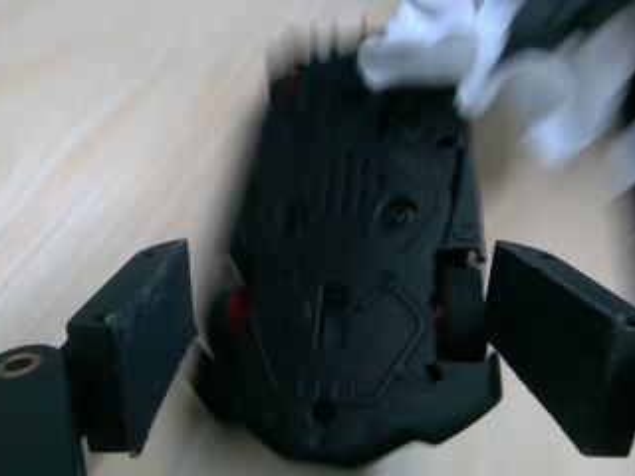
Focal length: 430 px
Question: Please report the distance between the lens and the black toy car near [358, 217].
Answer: 92 mm

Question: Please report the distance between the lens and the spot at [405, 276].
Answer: 87 mm

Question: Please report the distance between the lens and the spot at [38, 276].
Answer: 118 mm

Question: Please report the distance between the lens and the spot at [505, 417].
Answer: 139 mm

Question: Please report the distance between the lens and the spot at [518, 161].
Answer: 222 mm

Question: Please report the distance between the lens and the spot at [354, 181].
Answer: 96 mm

